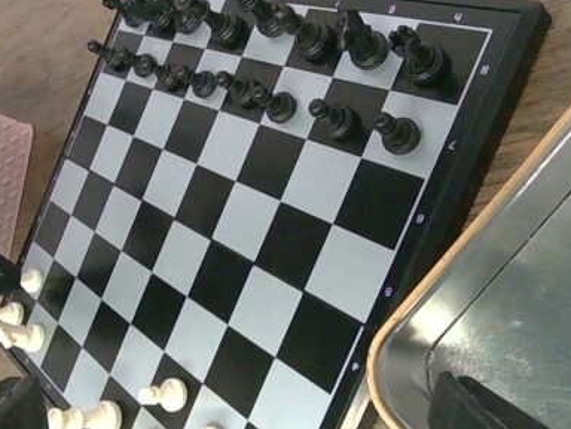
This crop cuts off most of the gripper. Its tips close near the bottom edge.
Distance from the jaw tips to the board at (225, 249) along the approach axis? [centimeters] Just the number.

18.4

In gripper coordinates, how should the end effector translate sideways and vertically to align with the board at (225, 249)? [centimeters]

0.5 to the left; 7.3 down

